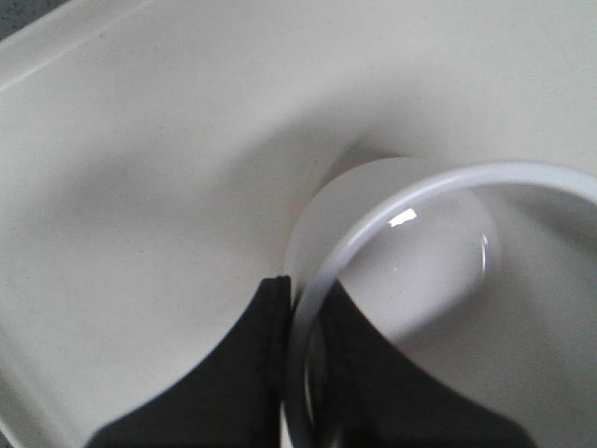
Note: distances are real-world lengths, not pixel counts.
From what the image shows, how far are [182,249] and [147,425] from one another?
124 mm

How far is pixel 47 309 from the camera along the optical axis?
0.570ft

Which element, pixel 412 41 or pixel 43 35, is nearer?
pixel 43 35

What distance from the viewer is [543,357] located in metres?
0.156

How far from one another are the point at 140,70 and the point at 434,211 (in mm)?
127

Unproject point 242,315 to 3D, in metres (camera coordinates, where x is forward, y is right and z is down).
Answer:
(0.098, -0.012, 0.024)

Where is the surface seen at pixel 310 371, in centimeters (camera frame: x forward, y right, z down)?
(10.3, 0.2, 3.7)

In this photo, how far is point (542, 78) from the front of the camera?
0.198 meters

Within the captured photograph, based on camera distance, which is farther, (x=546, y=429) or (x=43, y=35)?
(x=43, y=35)

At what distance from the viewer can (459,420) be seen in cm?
6.2

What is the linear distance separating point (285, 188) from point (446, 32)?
0.306 feet

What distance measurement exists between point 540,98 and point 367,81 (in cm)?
7.6

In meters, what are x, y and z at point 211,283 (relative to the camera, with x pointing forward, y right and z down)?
(0.182, -0.035, 0.032)

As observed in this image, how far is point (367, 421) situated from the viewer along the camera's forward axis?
6.2 cm

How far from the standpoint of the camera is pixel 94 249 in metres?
0.176

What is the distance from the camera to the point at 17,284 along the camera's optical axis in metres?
0.172

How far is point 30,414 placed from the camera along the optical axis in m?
0.173

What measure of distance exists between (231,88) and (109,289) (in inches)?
3.59

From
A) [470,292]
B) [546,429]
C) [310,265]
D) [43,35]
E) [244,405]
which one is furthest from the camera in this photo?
[470,292]

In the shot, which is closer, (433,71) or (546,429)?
(546,429)

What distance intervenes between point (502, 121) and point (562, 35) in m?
0.047

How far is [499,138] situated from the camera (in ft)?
0.643

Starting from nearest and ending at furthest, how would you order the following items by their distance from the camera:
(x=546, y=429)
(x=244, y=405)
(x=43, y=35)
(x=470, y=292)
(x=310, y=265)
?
(x=244, y=405) → (x=310, y=265) → (x=546, y=429) → (x=43, y=35) → (x=470, y=292)
